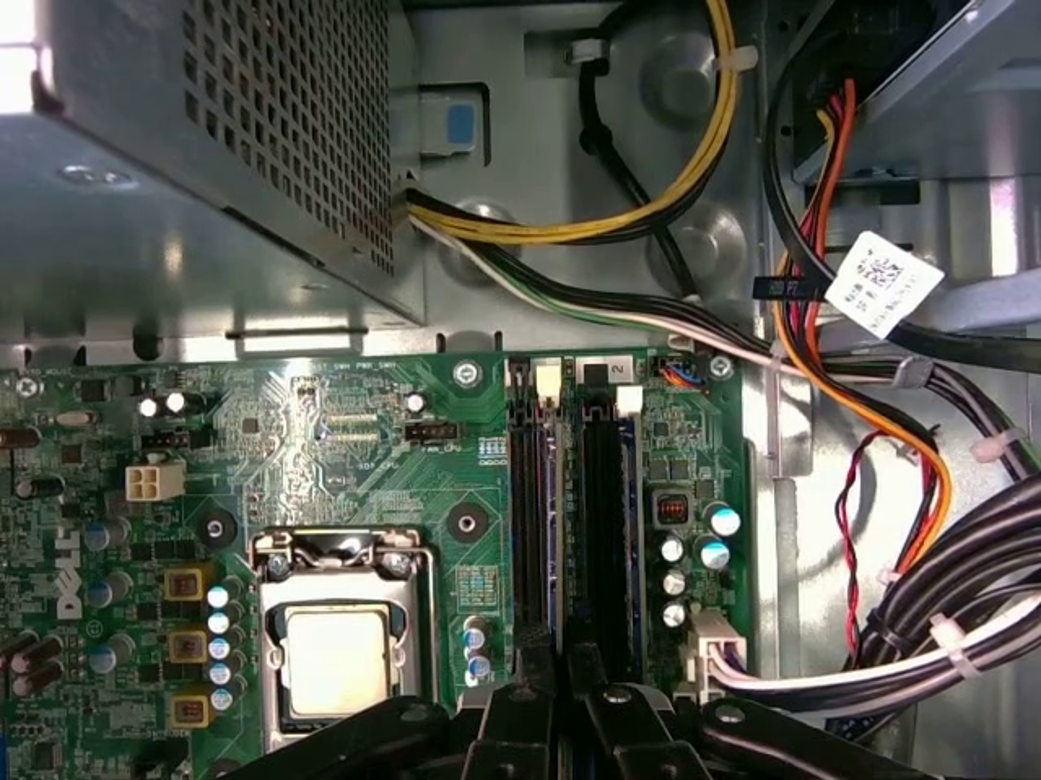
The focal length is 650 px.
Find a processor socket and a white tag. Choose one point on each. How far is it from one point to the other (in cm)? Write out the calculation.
Processor socket: at (339, 649), depth ≈ 18.2 cm
White tag: at (884, 281), depth ≈ 10.3 cm
Offset in the image plane ≈ 14.2 cm
Depth offset = 18.2 - 10.3 = 7.9 cm
Straight-line distance = √(offset in the image plane² + depth offset²) = √(14.2² + 7.9²) = 16.2 cm
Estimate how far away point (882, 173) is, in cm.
18.2
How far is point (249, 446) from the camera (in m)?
0.190
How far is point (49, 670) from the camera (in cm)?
18.7
